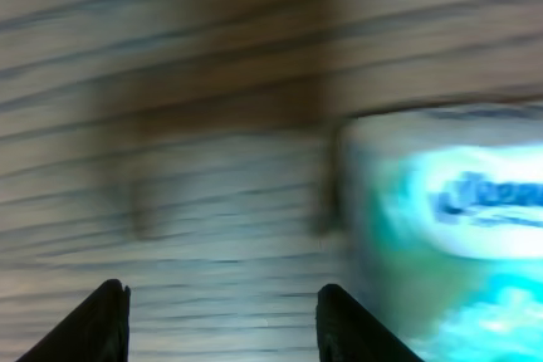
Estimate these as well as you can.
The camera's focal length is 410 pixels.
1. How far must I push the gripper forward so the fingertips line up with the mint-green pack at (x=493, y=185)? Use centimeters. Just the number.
0.6
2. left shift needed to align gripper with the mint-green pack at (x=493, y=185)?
no
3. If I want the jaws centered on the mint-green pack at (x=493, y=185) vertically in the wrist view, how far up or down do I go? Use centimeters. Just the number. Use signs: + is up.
2.8
